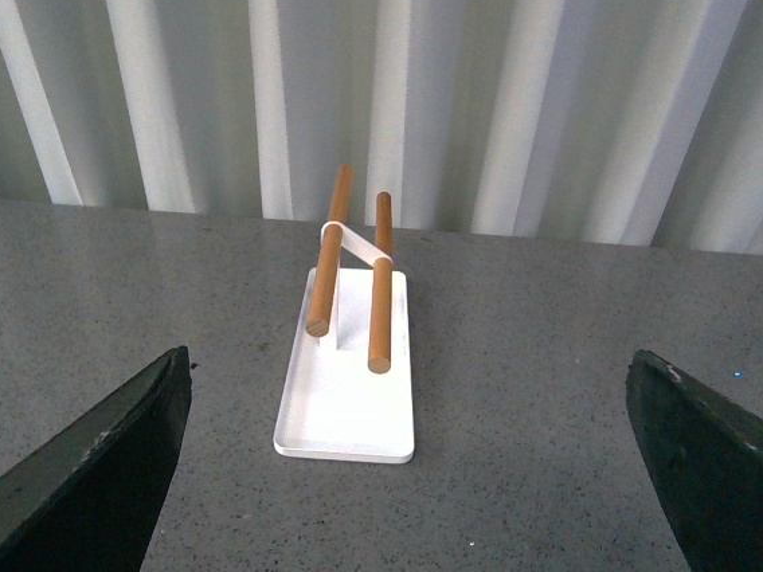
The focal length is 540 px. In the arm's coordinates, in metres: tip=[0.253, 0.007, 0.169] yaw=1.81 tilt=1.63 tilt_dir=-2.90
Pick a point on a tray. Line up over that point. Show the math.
Tray: pixel (341, 398)
Going straight down, the gripper lands: below the picture
Error right in the picture ~ -0.013 m
Error up in the picture ~ 0.273 m
Picture right, in the arm's axes = (cos(yaw), sin(yaw)) = (cos(1.81), sin(1.81)) = (-0.237, 0.972)
Picture up, in the arm's axes = (-sin(yaw), cos(yaw)) = (-0.972, -0.237)
Move = error right * picture right + error up * picture up = -0.013 * (-0.237, 0.972) + 0.273 * (-0.972, -0.237) = (-0.262, -0.077) m
Target = tip + move = (0.253, 0.007) + (-0.262, -0.077) = (-0.009, -0.070) m
Distance to move = sqrt((-0.262)**2 + (-0.077)**2) = 0.273 m
Already lined up (within 0.02 m)? 0.273 >= 0.02, so no
